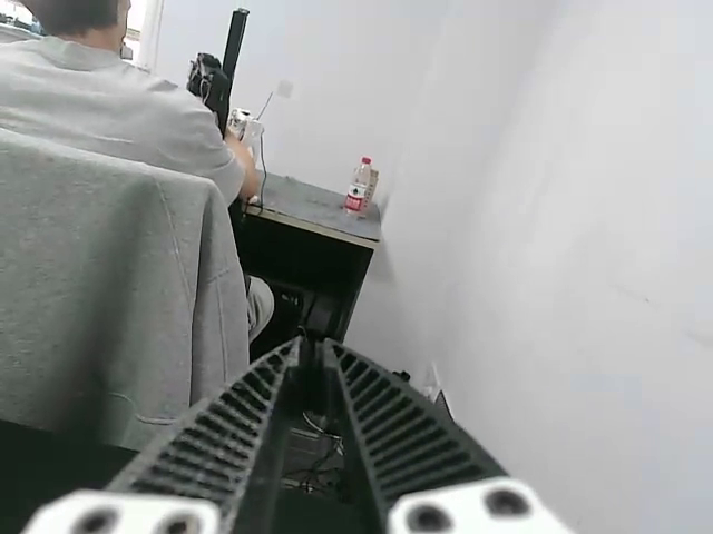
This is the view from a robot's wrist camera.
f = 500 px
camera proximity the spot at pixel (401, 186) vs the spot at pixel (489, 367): The spot at pixel (489, 367).
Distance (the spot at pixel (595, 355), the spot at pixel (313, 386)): 895 millimeters.
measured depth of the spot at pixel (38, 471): 437 millimeters.
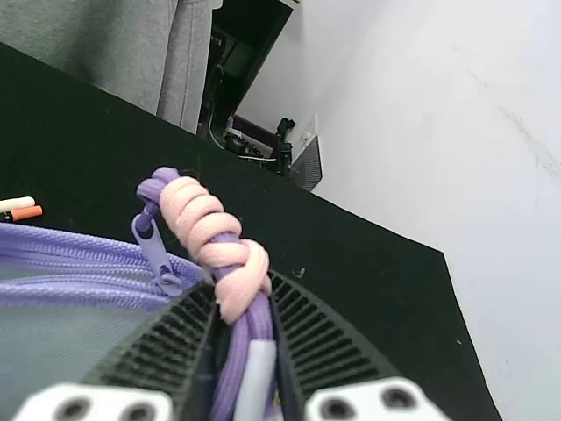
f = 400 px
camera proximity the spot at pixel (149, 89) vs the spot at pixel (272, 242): The spot at pixel (272, 242).
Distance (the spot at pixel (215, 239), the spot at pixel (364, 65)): 1475 millimeters.
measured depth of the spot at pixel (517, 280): 655 millimeters.
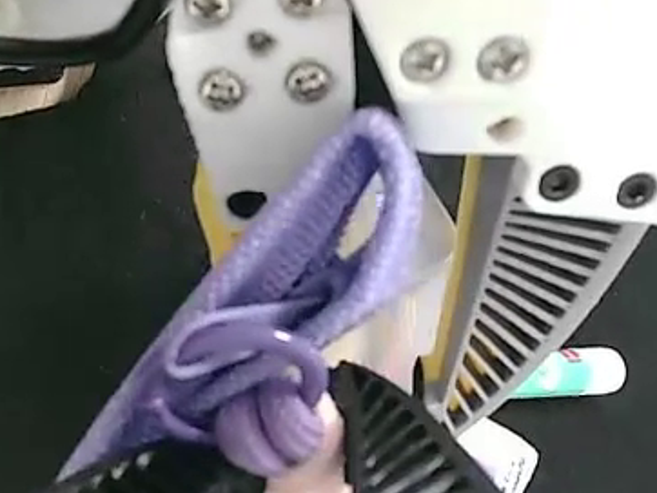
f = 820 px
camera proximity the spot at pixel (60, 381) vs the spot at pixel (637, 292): The spot at pixel (60, 381).
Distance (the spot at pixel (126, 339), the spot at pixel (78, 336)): 17 millimeters.
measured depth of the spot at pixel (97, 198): 277 millimeters.
